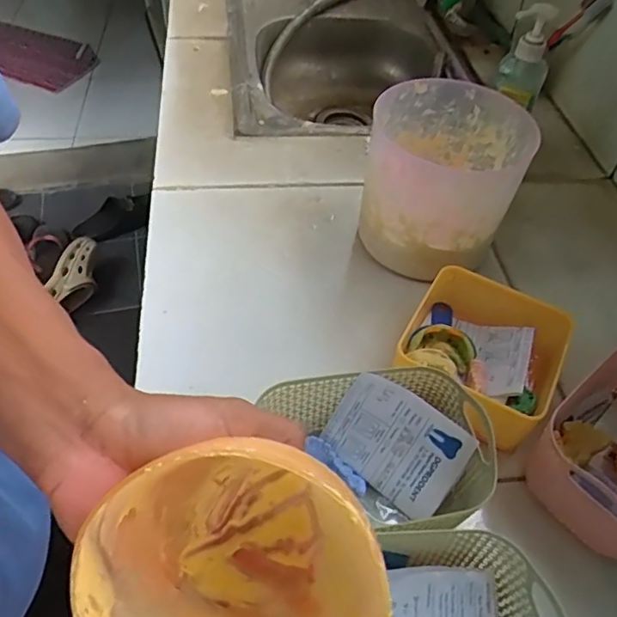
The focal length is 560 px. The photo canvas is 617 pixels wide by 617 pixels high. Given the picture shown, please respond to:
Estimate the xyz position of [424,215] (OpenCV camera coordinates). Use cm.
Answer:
(11.3, -9.1, 54.3)

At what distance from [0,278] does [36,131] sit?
1994 millimetres

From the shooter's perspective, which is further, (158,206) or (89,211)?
(89,211)

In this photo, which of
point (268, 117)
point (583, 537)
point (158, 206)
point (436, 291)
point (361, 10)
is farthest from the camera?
point (361, 10)

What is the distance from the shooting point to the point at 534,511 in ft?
1.508

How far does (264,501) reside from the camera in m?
0.281

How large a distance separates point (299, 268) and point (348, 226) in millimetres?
86

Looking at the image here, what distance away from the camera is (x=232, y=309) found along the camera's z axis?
749 millimetres

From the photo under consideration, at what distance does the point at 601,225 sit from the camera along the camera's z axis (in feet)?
2.278

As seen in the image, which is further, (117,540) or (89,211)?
(89,211)

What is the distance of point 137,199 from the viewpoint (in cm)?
187.6

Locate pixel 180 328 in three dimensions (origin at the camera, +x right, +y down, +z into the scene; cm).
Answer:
(-17.8, 2.8, 77.9)

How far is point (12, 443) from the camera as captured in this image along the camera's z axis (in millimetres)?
248

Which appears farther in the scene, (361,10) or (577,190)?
(361,10)

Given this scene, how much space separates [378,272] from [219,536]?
1.364 feet

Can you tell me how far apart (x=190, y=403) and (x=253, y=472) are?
0.048 m

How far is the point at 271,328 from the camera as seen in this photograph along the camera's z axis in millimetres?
737

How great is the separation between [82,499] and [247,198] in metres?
0.503

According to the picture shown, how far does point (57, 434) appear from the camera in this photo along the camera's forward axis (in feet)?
0.799

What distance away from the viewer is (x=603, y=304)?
0.635m

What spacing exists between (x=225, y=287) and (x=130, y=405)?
496 mm

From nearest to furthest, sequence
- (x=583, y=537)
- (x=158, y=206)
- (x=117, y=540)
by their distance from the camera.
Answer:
(x=117, y=540)
(x=583, y=537)
(x=158, y=206)

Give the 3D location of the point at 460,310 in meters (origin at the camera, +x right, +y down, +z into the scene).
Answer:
(0.156, 0.002, 0.573)
